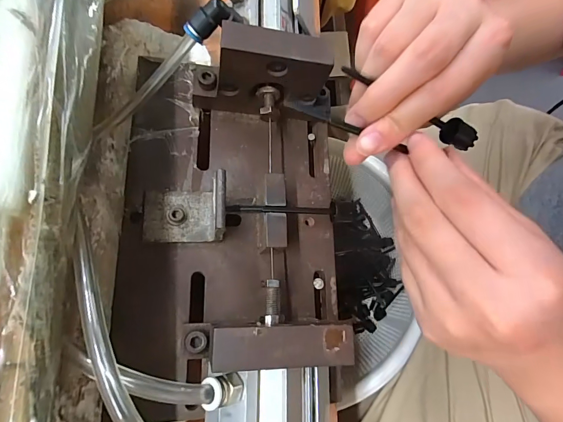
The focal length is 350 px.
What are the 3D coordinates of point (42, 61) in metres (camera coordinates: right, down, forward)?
(-0.105, -0.066, 0.162)

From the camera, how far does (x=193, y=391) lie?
0.16 meters

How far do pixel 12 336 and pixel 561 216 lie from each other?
37.9 cm

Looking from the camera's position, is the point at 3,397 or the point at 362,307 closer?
the point at 3,397

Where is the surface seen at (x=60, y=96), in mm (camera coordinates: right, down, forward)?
(-100, -52, 166)

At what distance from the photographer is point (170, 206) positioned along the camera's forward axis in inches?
9.44

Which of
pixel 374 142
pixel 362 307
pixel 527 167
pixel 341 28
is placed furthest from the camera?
pixel 341 28

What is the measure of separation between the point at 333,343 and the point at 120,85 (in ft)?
0.79

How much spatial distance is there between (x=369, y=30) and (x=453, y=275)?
4.88 inches

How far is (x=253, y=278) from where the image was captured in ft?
0.80

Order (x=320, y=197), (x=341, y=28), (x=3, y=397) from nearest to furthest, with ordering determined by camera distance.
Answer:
(x=3, y=397) < (x=320, y=197) < (x=341, y=28)

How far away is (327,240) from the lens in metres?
0.26

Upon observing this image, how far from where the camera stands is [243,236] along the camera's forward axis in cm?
25.0

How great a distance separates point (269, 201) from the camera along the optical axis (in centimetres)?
23.0

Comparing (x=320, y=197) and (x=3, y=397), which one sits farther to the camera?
(x=320, y=197)

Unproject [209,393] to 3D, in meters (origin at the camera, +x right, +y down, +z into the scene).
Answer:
(-0.033, 0.085, 0.165)

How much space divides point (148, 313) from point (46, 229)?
0.10m

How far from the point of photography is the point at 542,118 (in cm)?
42.4

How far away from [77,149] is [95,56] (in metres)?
0.05

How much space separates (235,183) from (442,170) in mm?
153

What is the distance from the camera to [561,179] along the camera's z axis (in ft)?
1.03

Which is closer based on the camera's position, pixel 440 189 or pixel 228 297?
pixel 440 189

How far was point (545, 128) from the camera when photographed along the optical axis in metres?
0.41
